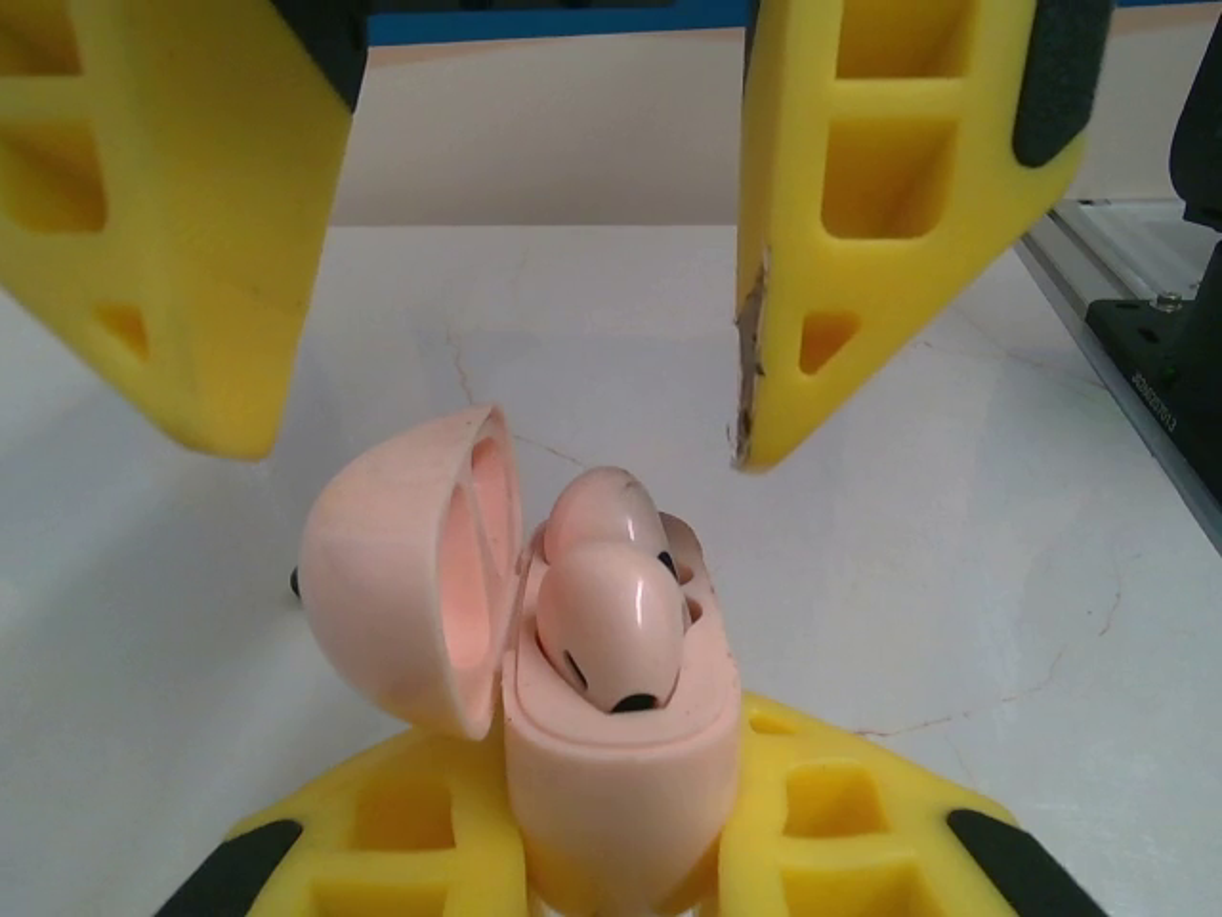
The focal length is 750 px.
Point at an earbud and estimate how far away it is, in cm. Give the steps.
Position in the image: (608, 612)
Opposite edges: (611, 543), (611, 711)
Apparent size = 711 − 543 = 168 px
True size ≈ 1.4 cm
Depth = focal length × true size ÷ apparent size = 750 × 1.4 ÷ 168 = 6.2 cm
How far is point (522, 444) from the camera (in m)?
0.33
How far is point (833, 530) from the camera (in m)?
0.27
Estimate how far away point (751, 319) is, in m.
0.08
